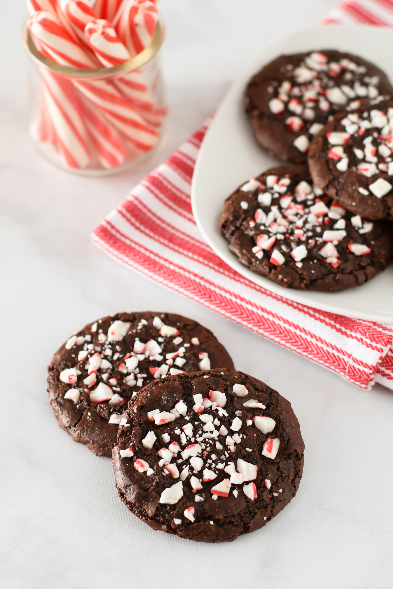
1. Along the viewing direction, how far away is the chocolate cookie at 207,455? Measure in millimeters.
~349 mm.
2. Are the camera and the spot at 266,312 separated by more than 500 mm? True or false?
False.
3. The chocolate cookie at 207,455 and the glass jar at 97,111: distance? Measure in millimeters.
~189 mm.
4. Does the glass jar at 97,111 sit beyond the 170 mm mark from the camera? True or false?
True.
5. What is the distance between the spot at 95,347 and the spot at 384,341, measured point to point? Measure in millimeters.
~136 mm.
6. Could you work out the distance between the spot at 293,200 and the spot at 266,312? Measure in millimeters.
~58 mm.
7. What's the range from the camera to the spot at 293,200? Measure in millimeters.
~413 mm.
